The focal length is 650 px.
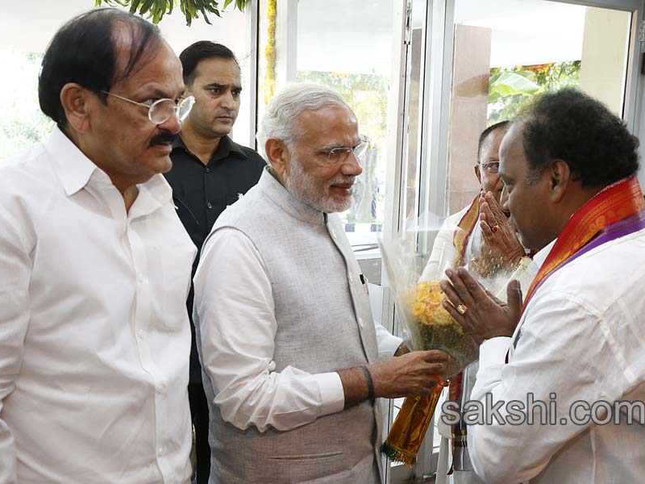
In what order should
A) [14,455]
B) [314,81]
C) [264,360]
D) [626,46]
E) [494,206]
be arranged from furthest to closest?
[626,46] > [314,81] > [494,206] > [264,360] > [14,455]

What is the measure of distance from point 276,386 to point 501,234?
0.92 m

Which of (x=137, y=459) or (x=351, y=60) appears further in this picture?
(x=351, y=60)

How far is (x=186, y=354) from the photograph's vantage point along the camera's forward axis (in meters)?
1.43

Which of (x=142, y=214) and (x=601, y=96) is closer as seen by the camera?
(x=142, y=214)

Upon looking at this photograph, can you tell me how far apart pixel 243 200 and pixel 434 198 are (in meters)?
1.77

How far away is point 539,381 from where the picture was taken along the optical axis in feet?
4.15

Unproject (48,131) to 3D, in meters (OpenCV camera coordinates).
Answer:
(-1.18, -0.48, 2.81)

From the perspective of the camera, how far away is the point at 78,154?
4.21 ft

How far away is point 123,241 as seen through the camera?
1.32 metres

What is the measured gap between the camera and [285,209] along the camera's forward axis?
1753 mm

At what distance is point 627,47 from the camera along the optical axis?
3.99m

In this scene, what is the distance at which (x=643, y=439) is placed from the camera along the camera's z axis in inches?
50.2

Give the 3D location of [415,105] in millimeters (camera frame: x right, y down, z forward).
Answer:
(469, -689, 3275)

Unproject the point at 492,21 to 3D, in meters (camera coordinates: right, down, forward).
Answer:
(0.90, -1.17, 3.44)

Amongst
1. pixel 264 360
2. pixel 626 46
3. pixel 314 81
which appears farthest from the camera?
pixel 626 46

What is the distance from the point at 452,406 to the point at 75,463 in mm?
1323

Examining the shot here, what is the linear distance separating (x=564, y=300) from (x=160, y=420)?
2.74ft

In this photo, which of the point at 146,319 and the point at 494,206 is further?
the point at 494,206

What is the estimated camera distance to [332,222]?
1.87 meters

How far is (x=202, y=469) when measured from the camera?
2.50 metres

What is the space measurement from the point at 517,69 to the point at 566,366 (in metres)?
2.68

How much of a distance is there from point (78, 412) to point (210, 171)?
1.41 metres
